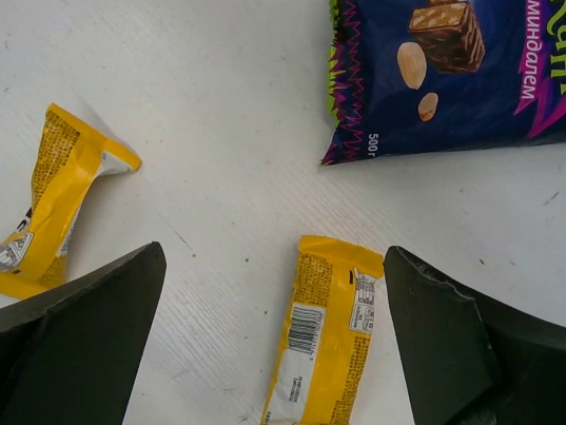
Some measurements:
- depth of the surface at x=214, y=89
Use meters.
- Looks like 0.300 m.
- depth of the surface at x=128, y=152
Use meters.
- Looks like 0.289 m.
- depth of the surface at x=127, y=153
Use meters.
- Looks like 0.288 m.
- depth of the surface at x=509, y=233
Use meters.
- Looks like 0.287 m.
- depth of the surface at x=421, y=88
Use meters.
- Looks like 0.246 m.
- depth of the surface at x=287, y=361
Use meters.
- Looks like 0.259 m.
